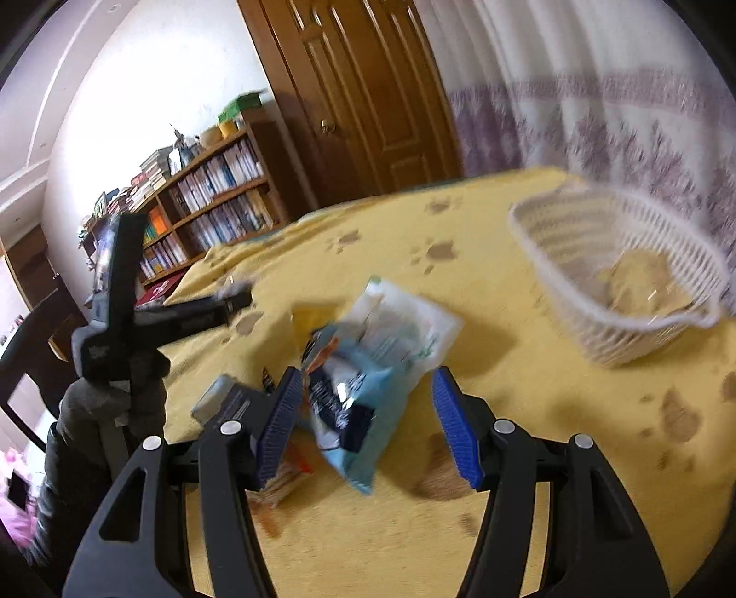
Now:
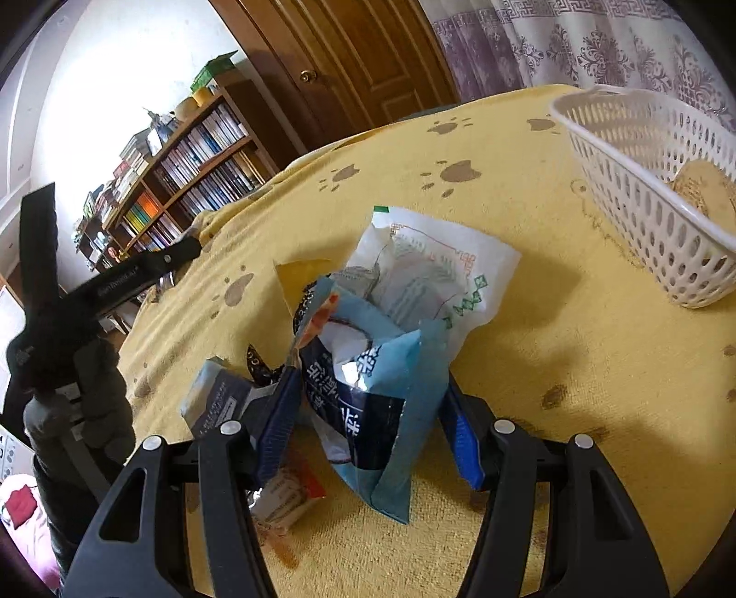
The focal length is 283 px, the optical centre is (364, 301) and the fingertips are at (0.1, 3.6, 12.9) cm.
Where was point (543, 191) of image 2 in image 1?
[504, 273]
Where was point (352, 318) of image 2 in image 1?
[348, 355]
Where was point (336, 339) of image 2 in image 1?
[337, 368]
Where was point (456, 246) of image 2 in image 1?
[421, 315]
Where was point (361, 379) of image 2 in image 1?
[350, 395]
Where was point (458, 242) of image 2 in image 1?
[423, 313]
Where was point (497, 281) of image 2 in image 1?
[444, 341]
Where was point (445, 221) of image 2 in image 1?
[416, 298]
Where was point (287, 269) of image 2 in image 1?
[299, 316]
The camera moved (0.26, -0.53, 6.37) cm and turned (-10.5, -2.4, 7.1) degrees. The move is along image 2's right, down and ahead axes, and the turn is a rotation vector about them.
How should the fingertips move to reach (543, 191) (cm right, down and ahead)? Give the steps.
In image 1: (504, 273)
Lens distortion: too large to triangulate
Estimated depth: about 17.5 cm
Right of the camera: about 13.9 cm
Down from the camera: about -8.5 cm
Offset = (right, down, depth) - fingertips = (13.9, -8.5, 17.5) - (0.1, 3.6, 12.9) = (13.8, -12.1, 4.6) cm
Between the fingers? no
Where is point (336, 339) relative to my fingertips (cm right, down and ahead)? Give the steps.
In image 1: (337, 368)
Lens distortion: small
With the camera's turn undone = (337, 368) rotated by (10.5, 2.4, -7.1) degrees = (355, 317)
Parallax in y = 317 - 339 = -22 px
Pixels from centre = 317 - 301 = 16 px
Depth = (focal length * move down - pixels from centre * move ahead) / parallax = (283 * (-0.53) - 16 * 6.37) / (-22) = (-149.99 - 101.92) / (-22) = -251.91 / (-22) = 11.5 cm
Right of the camera = (x - centre x) * depth / focal length = (336 - 364) * 11.5 / 283 = -1.1 cm
Down from the camera = (y - centre y) * depth / focal length = (339 - 301) * 11.5 / 283 = 1.5 cm
Offset = (right, down, depth) - fingertips = (-1.1, 1.5, 11.5) - (0.1, 3.6, 12.9) = (-1.2, -2.1, -1.4) cm
Between the fingers? no
